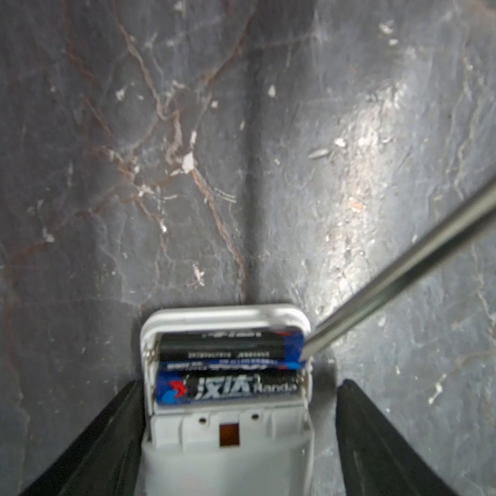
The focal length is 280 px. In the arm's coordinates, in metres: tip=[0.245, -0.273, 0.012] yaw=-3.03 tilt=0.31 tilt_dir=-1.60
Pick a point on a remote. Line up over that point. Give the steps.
Remote: at (224, 455)
Going straight down, the gripper lands at: (236, 400)
Error right in the picture ≈ -0.005 m
Error up in the picture ≈ -0.007 m
Picture right, in the arm's axes = (cos(yaw), sin(yaw)) = (cos(-3.03), sin(-3.03)) = (-0.994, -0.111)
Picture up, in the arm's axes = (-sin(yaw), cos(yaw)) = (0.111, -0.994)
Move = error right × picture right + error up × picture up = -0.005 × (-0.994, -0.111) + (-0.007) × (0.111, -0.994) = (0.004, 0.008) m
Goal = tip + move = (0.245, -0.273) + (0.004, 0.008) = (0.249, -0.265) m
Distance to move = √(0.004² + 0.008²) = 0.009 m
Lined up before the move (within 0.02 m)? 0.009 < 0.02, so yes
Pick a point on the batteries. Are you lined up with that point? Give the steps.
Batteries: at (228, 369)
Going straight down, the gripper lands at: (236, 400)
Error right in the picture ≈ -0.003 m
Error up in the picture ≈ 0.017 m
Picture right, in the arm's axes = (cos(yaw), sin(yaw)) = (cos(-3.03), sin(-3.03)) = (-0.994, -0.111)
Picture up, in the arm's axes = (-sin(yaw), cos(yaw)) = (0.111, -0.994)
Move = error right × picture right + error up × picture up = -0.003 × (-0.994, -0.111) + 0.017 × (0.111, -0.994) = (0.005, -0.017) m
Goal = tip + move = (0.245, -0.273) + (0.005, -0.017) = (0.250, -0.290) m
Distance to move = √(0.005² + (-0.017)²) = 0.018 m
Lined up (within 0.02 m)? 0.018 < 0.02, so yes
